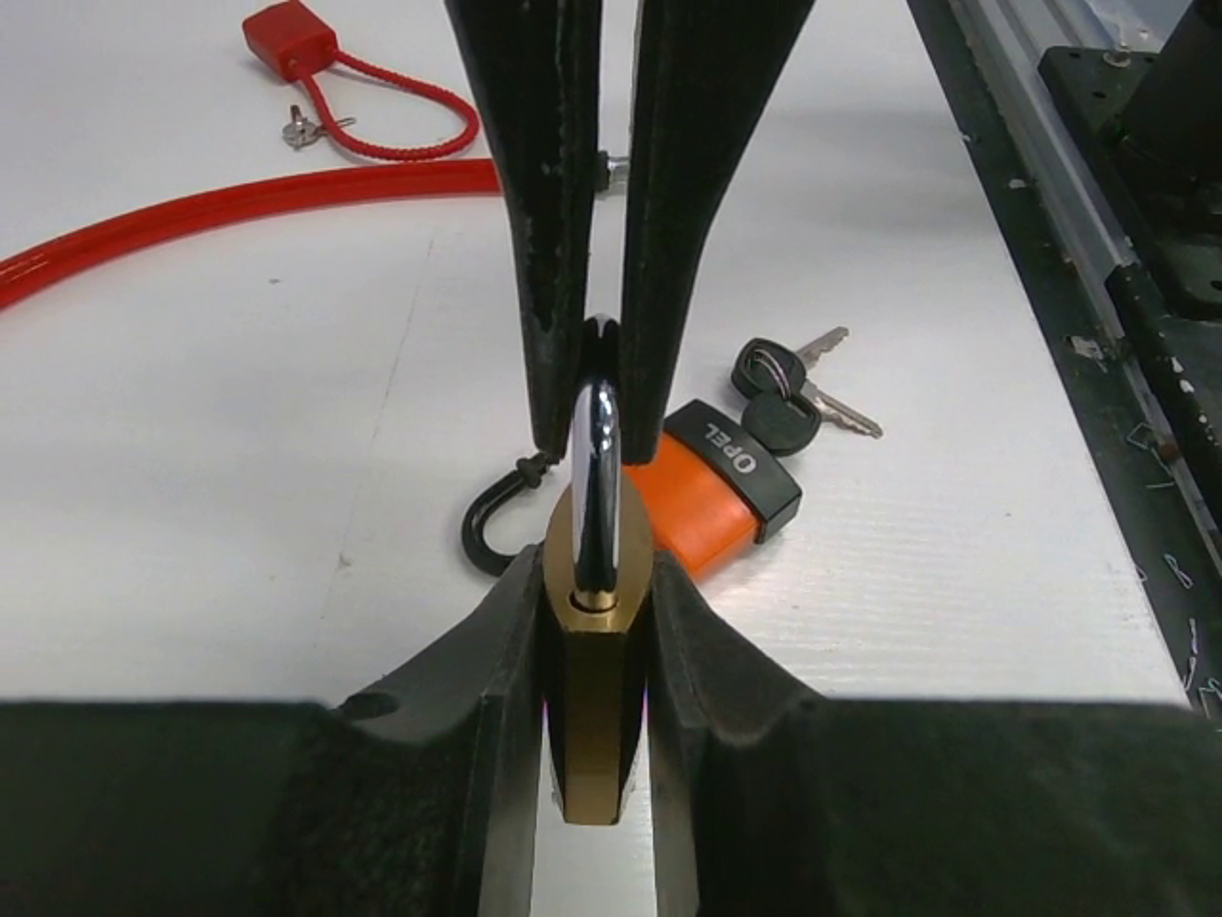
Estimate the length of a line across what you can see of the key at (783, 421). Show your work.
Physical span ≈ 2.3 cm
Edge pixels: (754, 396), (809, 443)
Apparent span = √((809 − 754)² + (443 − 396)²) = 72 px
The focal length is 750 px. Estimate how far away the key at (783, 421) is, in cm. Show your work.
Depth = focal length × physical span / apparent span = 750 × 2.3 / 72 = 24.0 cm
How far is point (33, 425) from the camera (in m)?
0.238
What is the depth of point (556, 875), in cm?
17.0
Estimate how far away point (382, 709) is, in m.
0.072
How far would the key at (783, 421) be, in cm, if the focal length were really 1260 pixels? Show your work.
Depth = focal length × physical span / apparent span = 1260 × 2.3 / 72 = 40.2 cm
